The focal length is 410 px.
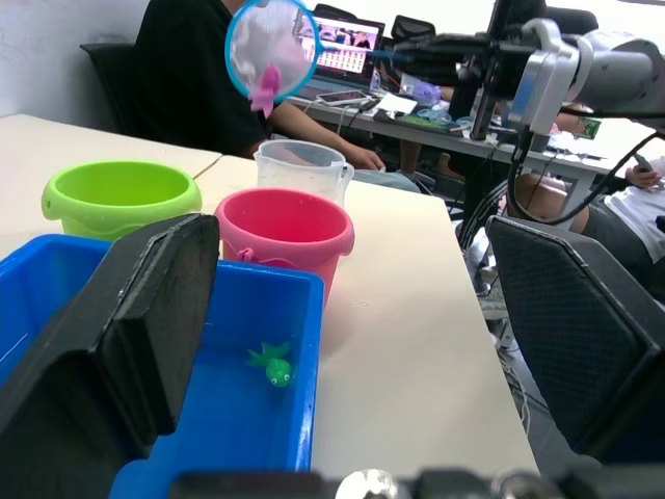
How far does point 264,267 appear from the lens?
11.62 inches

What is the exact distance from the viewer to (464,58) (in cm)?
31.9

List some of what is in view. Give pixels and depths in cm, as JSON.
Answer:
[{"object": "green fish", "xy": [271, 365], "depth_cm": 29.1}]

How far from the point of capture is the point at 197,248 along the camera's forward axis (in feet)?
0.271

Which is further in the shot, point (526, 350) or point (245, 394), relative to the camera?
point (245, 394)

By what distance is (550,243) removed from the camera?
7.5cm

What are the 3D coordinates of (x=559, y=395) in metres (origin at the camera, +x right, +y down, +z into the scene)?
(0.041, 0.027, 0.073)

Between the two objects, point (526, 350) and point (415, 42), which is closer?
point (526, 350)

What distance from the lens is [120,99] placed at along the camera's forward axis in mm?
995

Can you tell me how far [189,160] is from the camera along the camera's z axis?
700 millimetres

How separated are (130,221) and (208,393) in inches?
5.84

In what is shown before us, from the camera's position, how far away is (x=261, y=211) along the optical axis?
399mm

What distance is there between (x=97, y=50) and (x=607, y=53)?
0.974 metres

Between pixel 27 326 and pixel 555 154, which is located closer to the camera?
pixel 27 326

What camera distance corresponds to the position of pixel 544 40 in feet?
0.977

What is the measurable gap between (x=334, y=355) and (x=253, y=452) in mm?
110

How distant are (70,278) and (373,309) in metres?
0.257

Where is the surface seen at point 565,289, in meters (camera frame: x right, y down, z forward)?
(0.040, 0.007, 0.070)
